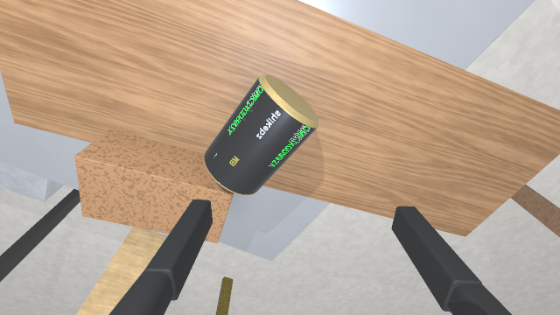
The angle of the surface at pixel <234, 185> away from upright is 87 degrees.
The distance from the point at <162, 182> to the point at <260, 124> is 12.7 cm.
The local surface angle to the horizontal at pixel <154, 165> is 90 degrees.
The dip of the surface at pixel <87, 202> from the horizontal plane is 0 degrees.
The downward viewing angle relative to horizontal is 58 degrees.
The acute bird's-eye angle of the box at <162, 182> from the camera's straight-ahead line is 69 degrees.
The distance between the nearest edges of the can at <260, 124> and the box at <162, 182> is 0.9 cm.
